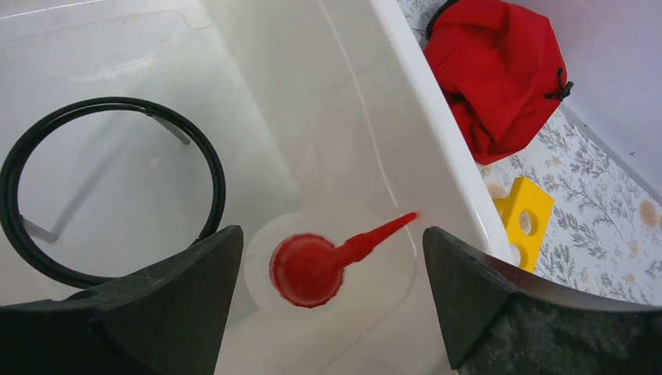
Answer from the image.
(1) Which way — left or right — should the gripper slide to line up with the red dropper bulb at (309,263)?
Solution: left
(2) To avoid a collision with the tub at (297,77), should the gripper sidestep left or right?
Solution: right
(3) In this photo, which way must the red dropper bulb at (309,263) travel vertically to reach the tub at (297,77): up or down?
Solution: up
